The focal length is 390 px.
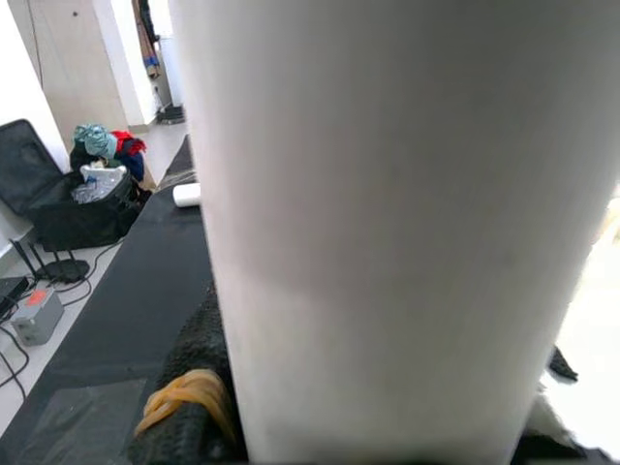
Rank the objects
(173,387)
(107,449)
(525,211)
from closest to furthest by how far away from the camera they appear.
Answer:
(525,211)
(173,387)
(107,449)

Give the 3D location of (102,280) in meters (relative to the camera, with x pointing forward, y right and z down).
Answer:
(0.369, -0.200, 0.048)

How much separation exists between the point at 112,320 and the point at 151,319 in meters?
0.033

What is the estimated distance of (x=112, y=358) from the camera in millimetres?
284

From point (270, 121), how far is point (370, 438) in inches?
1.94

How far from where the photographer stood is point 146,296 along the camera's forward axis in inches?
13.48

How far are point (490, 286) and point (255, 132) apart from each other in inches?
1.34

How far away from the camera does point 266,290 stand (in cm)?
5.3

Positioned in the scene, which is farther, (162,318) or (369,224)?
(162,318)

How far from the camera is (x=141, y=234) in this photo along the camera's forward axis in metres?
0.433

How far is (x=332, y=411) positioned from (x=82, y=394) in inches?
10.56

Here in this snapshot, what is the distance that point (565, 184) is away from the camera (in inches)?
1.77

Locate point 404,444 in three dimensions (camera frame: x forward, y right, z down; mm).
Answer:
(61, 14, 34)

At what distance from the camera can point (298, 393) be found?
59mm

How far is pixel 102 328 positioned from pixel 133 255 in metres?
0.104

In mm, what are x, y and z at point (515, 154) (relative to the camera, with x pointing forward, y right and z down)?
(43, 22, -8)

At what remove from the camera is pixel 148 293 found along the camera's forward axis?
0.346 metres

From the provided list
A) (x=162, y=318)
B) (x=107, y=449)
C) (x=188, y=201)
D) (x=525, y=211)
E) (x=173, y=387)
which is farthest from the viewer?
(x=188, y=201)

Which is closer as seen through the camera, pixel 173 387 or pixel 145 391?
pixel 173 387

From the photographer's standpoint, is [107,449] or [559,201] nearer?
[559,201]

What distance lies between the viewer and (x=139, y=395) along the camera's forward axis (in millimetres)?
255

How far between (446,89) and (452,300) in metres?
0.025

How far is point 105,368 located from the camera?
277mm
